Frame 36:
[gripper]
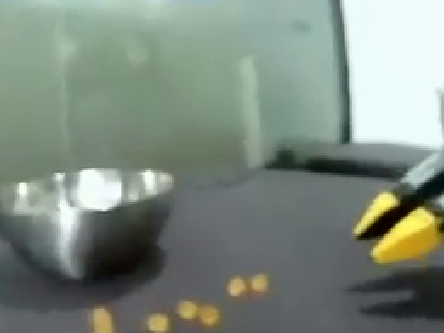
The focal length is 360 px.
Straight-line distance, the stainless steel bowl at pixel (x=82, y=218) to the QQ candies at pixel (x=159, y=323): 0.102 m.
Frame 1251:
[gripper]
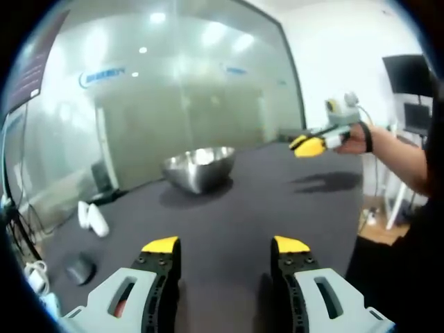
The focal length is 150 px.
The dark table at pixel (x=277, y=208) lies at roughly 0.243 m from the camera.
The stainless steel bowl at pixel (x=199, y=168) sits 0.283 m from the camera.
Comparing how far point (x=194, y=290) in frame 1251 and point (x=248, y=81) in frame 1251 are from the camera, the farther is point (x=248, y=81) in frame 1251.
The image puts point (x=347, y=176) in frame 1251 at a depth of 0.283 m.
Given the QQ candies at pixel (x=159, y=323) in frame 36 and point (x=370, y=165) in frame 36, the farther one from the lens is point (x=370, y=165) in frame 36.
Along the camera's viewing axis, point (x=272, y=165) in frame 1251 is 0.476 m out.
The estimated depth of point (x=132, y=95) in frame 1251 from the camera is 0.499 m.
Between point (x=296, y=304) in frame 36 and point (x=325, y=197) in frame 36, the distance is 0.386 m.
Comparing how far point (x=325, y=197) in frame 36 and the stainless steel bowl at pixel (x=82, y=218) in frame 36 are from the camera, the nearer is the stainless steel bowl at pixel (x=82, y=218) in frame 36.
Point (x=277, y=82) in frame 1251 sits 1.038 m from the camera.
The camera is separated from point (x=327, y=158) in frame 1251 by 0.438 m.
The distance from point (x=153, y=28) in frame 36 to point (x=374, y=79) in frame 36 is 0.974 m.
